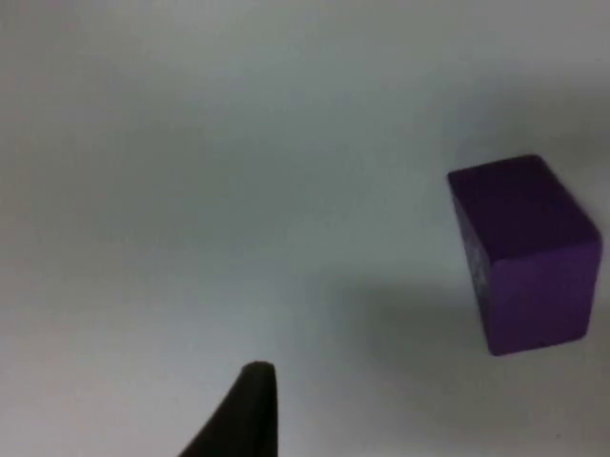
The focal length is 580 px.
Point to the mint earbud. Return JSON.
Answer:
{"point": null}
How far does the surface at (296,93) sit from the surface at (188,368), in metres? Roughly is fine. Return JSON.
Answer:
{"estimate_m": 0.09}
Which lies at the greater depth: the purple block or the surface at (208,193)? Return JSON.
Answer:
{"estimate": "surface at (208,193)"}
